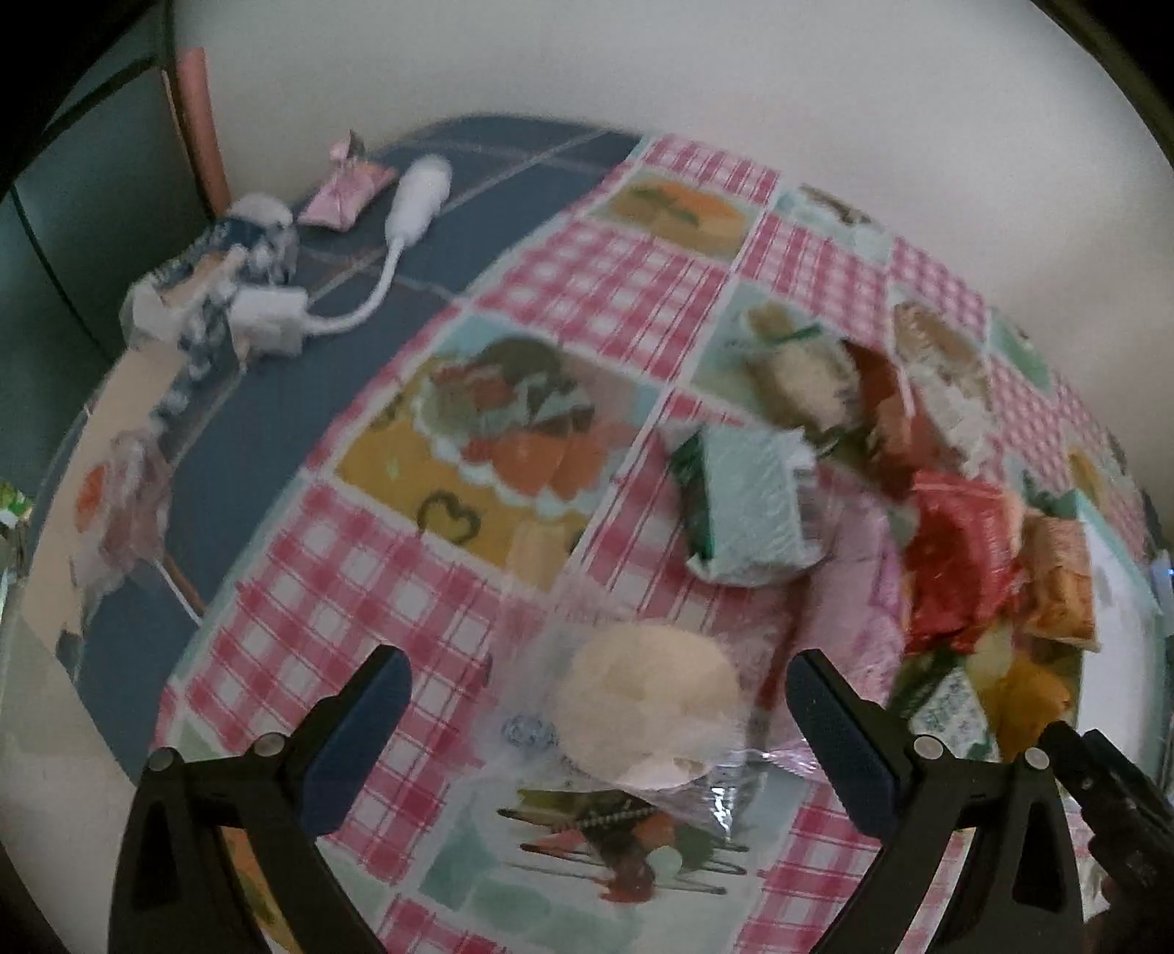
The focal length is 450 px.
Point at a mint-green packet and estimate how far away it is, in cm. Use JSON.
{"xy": [748, 506], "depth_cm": 16.6}
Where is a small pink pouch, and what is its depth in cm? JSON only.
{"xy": [345, 191], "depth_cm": 24.4}
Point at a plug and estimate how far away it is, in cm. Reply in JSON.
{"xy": [397, 235], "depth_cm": 23.7}
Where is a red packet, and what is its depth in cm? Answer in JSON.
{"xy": [961, 561], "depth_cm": 15.2}
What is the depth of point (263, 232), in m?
0.205
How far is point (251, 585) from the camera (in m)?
0.151
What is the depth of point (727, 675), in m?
0.130
